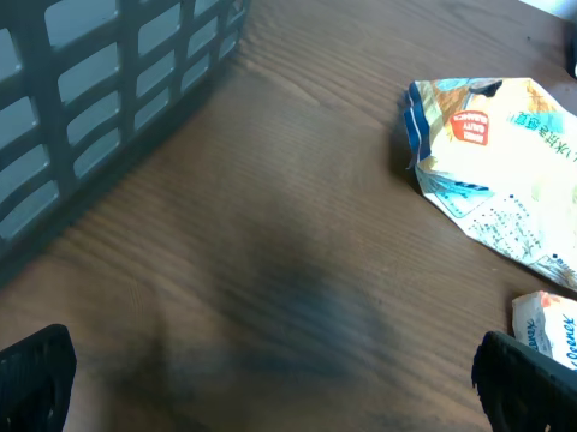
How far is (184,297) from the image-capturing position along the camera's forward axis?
192 mm

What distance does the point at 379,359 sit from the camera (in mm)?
201

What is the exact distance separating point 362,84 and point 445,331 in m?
0.202

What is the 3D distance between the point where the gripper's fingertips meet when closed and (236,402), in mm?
95

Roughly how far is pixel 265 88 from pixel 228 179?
0.298 feet

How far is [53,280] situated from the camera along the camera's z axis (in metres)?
0.181

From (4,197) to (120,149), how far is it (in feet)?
0.222

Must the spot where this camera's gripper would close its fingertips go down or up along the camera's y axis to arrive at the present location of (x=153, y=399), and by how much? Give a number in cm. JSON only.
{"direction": "down", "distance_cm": 4.5}

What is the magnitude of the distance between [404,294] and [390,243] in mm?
33

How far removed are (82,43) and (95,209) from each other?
10.5cm

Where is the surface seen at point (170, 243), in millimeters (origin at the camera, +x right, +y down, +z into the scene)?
(-63, 14, 205)

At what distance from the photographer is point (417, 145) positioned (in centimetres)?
22.7

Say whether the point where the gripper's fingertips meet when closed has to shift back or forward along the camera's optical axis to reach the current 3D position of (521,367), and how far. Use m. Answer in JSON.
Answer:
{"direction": "back", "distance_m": 0.017}

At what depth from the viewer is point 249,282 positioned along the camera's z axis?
0.672ft

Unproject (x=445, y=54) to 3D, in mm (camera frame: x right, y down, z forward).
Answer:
(152, -157, 379)

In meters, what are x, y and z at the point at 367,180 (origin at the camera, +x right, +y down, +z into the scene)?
(0.053, -0.024, 0.264)

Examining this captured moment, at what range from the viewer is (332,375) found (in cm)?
19.0

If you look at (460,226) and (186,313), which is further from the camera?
(460,226)

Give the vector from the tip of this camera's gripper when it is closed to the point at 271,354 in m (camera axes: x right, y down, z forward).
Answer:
(-0.006, 0.033, 0.093)

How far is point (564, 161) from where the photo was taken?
0.685 ft

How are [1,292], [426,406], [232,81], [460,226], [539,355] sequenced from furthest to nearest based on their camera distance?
[232,81] > [460,226] > [426,406] > [1,292] > [539,355]

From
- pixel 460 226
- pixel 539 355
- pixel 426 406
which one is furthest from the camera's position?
pixel 460 226

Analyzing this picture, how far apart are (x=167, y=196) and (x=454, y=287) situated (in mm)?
178

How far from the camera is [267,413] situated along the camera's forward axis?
174 millimetres

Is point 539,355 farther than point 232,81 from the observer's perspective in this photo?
No

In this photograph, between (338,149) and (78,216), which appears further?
(338,149)

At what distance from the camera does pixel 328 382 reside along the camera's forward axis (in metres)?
0.188
